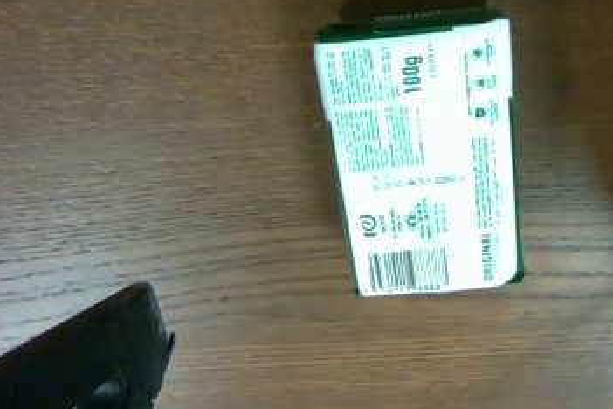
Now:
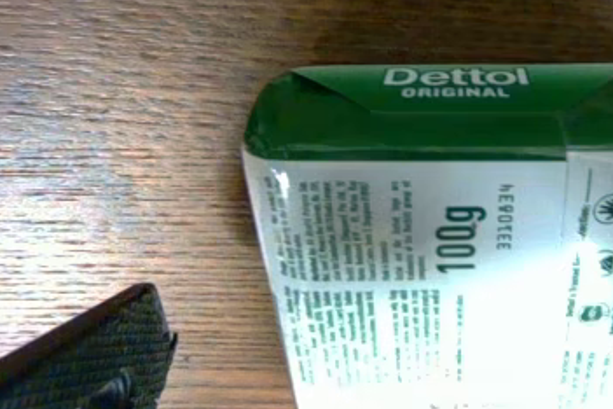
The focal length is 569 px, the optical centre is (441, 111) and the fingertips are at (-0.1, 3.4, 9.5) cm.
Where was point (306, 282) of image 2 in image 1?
[345, 106]
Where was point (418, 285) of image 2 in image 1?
[397, 102]
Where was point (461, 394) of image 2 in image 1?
[425, 172]
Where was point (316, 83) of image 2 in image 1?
[341, 23]
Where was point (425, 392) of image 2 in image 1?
[407, 172]
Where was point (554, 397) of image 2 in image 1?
[471, 169]
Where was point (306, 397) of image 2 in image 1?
[348, 181]
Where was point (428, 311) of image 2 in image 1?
[403, 119]
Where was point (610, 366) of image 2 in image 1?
[495, 145]
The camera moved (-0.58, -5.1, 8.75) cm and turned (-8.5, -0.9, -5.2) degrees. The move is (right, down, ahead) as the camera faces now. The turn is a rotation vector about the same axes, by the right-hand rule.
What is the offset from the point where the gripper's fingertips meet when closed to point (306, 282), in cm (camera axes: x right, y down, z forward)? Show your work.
In image 1: (345, 106)
Lens distortion: small
Corrected for the turn = (345, 106) rotated by (8.5, 0.9, 5.2) degrees = (358, 13)
Parallax in y = 13 - 282 = -269 px
Pixels from centre = 13 - 111 = -98 px
Depth = (focal length * move down - pixels from centre * move ahead) / parallax = (569 * (-5.1) - (-98) * 8.75) / (-269) = (-2901.9 - (-857.5)) / (-269) = -2044.4 / (-269) = 7.6 cm
Right of the camera = (x - centre x) * depth / focal length = (306 - 441) * 7.6 / 569 = -1.8 cm
Down from the camera = (y - centre y) * depth / focal length = (282 - 111) * 7.6 / 569 = 2.3 cm
Offset = (right, down, depth) - fingertips = (-1.8, 2.3, 7.6) - (-0.1, 3.4, 9.5) = (-1.7, -1.1, -1.9) cm
Between the fingers? no
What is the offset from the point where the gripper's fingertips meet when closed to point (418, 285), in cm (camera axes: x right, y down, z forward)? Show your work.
In image 1: (397, 102)
Lens distortion: small
Corrected for the turn = (397, 102) rotated by (8.5, 0.9, 5.2) degrees = (410, 13)
Parallax in y = 13 - 285 = -272 px
Pixels from centre = 13 - 111 = -98 px
Depth = (focal length * move down - pixels from centre * move ahead) / parallax = (569 * (-5.1) - (-98) * 8.75) / (-272) = (-2901.9 - (-857.5)) / (-272) = -2044.4 / (-272) = 7.5 cm
Right of the camera = (x - centre x) * depth / focal length = (418 - 441) * 7.5 / 569 = -0.3 cm
Down from the camera = (y - centre y) * depth / focal length = (285 - 111) * 7.5 / 569 = 2.3 cm
Offset = (right, down, depth) - fingertips = (-0.3, 2.3, 7.5) - (-0.1, 3.4, 9.5) = (-0.2, -1.1, -2.0) cm
Between the fingers? no
